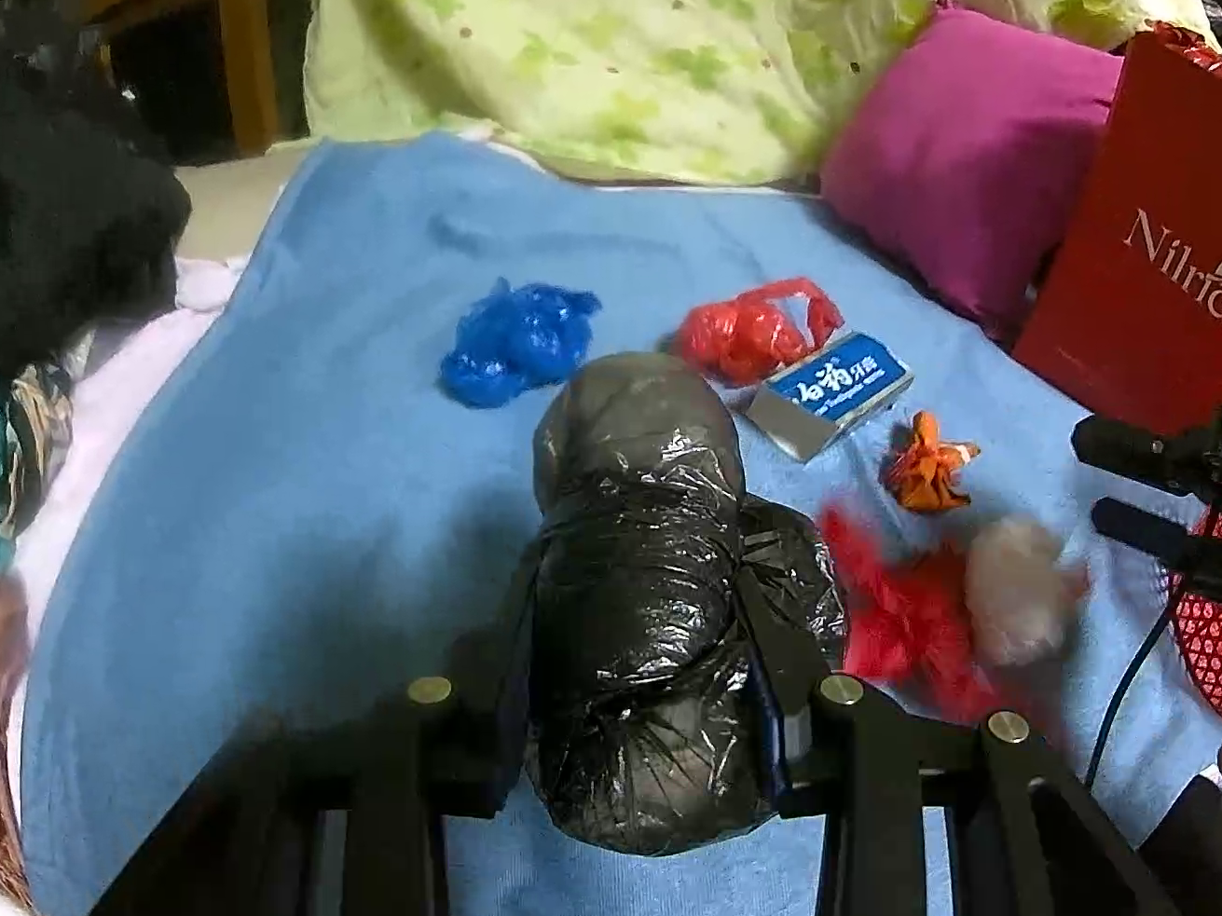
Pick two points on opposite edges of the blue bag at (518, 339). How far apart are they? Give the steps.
True size ≈ 7.8 cm
Edges: (507, 404), (529, 284)
Size in pixels = √((529 - 507)² + (404 - 284)²) = 122 px
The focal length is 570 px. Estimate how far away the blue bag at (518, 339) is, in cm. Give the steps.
Depth = focal length · true size / size in pixels = 570 · 7.8 / 122 = 36.4 cm
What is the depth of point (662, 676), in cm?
8.4
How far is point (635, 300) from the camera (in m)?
0.462
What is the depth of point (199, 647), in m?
0.214
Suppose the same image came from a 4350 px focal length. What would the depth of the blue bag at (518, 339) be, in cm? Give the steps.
Depth = focal length · true size / size in pixels = 4350 · 7.8 / 122 = 278.1 cm
